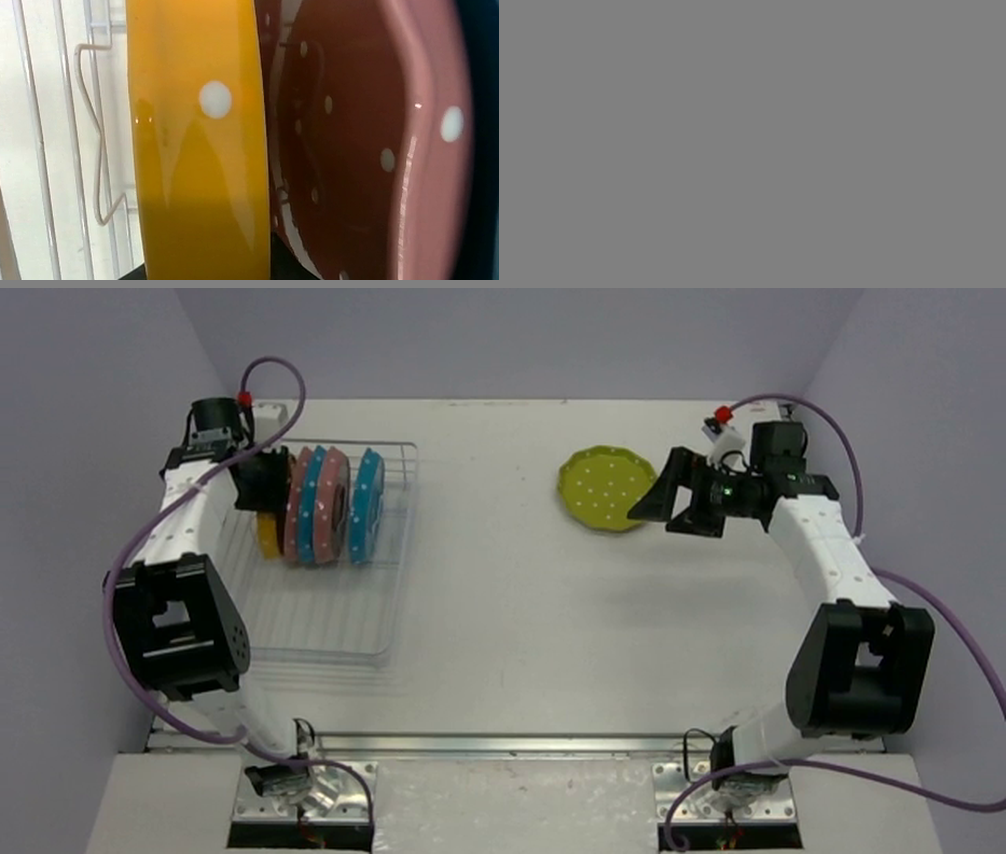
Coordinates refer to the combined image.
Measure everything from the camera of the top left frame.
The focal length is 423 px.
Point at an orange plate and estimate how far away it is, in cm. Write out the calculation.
Pixel: (200, 145)
Endpoints: (133, 155), (265, 147)
Apparent span = √((265 - 133)² + (155 - 147)²) = 132 px
True span ≈ 2.5 cm
Depth = focal length · true span / apparent span = 423 · 2.5 / 132 = 8.0 cm
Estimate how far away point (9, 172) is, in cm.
27.8
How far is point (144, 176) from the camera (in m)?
0.079
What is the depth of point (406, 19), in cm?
7.4
